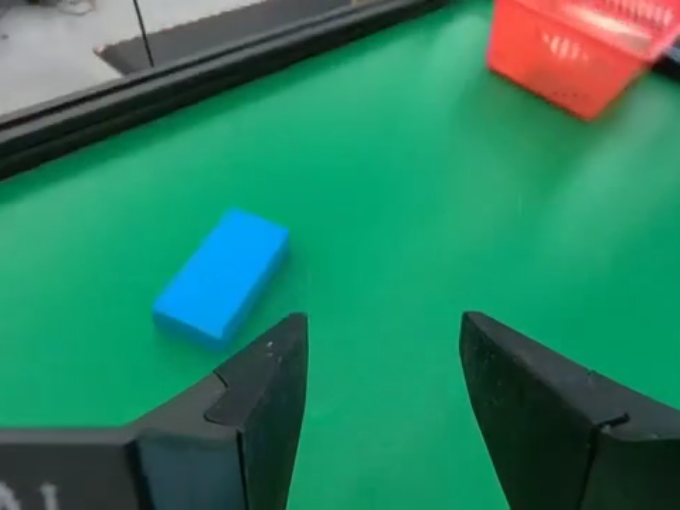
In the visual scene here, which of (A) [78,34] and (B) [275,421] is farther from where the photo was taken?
(A) [78,34]

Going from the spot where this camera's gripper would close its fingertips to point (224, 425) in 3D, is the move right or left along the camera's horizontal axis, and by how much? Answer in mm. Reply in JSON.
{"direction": "left", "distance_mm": 24}

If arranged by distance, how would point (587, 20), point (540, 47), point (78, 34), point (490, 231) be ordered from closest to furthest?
point (490, 231)
point (540, 47)
point (587, 20)
point (78, 34)

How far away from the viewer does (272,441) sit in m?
0.074

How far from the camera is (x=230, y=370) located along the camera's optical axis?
0.245 feet

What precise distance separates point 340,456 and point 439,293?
0.282 ft

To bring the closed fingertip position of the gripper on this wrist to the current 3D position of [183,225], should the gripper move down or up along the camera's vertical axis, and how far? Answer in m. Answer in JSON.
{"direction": "up", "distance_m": 0.034}

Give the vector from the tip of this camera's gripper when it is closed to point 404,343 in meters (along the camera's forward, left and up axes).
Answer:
(0.078, -0.017, -0.016)

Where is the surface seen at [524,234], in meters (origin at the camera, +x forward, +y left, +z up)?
(0.241, -0.097, 0.011)

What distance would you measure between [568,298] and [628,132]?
179mm

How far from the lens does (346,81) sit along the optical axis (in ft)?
1.045

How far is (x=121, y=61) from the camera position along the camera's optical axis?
6.069ft

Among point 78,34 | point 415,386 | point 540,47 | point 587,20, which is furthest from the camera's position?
point 78,34

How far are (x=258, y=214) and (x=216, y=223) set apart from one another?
0.021 m

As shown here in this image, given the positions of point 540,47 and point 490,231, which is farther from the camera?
point 540,47

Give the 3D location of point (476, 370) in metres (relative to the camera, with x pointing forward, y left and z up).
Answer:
(0.093, -0.028, -0.024)

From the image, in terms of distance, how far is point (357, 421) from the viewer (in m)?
0.164

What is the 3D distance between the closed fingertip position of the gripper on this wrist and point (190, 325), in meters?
0.087

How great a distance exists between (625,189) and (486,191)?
94 millimetres

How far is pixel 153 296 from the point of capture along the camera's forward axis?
0.617 feet

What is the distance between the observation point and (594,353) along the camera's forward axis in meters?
0.197

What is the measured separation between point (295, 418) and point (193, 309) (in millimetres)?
93

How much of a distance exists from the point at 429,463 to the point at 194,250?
0.132 meters

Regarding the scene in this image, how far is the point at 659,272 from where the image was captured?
0.773ft

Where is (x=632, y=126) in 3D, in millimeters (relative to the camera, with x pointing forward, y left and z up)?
(330, -211, 93)

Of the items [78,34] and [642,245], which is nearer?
[642,245]

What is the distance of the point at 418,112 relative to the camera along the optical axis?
0.304 metres
